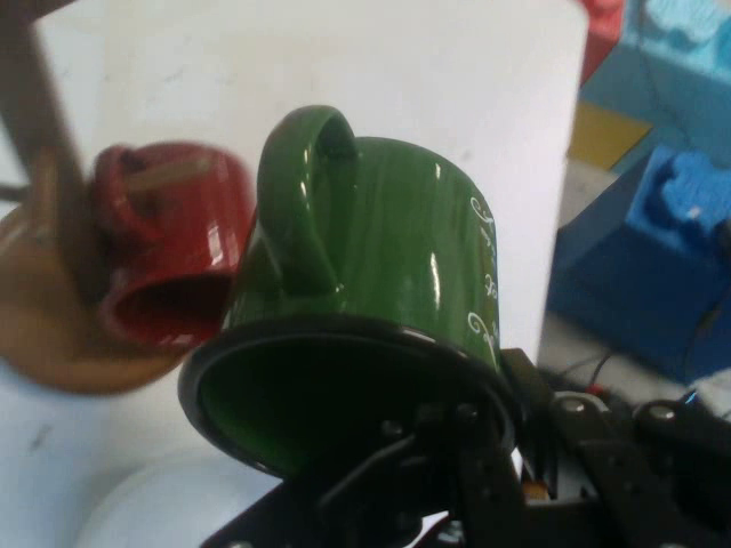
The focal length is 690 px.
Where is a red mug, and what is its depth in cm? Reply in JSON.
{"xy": [174, 202], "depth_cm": 35.3}
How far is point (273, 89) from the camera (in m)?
0.560
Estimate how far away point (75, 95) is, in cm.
51.7
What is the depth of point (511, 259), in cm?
54.9
